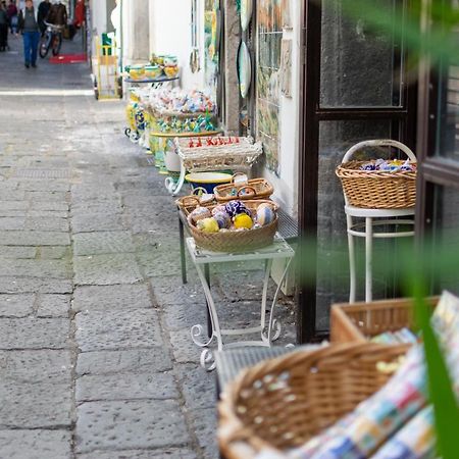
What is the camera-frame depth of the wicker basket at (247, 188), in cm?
469.1
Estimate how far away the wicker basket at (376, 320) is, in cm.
187.8
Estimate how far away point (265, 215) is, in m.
3.951
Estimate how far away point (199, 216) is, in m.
4.061
